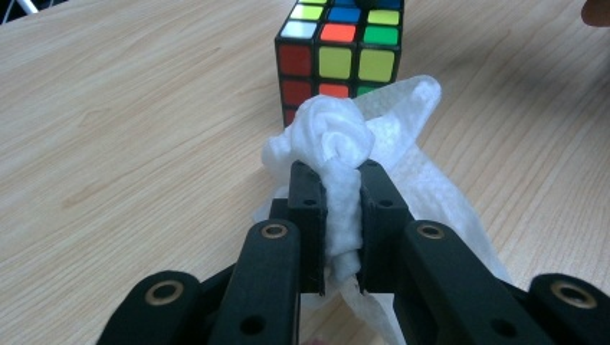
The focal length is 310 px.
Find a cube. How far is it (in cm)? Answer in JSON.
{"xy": [338, 55], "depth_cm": 14.2}
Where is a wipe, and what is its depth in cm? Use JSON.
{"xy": [338, 135], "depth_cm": 10.0}
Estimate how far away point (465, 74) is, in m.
0.211
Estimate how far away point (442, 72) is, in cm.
21.2
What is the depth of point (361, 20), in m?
0.147
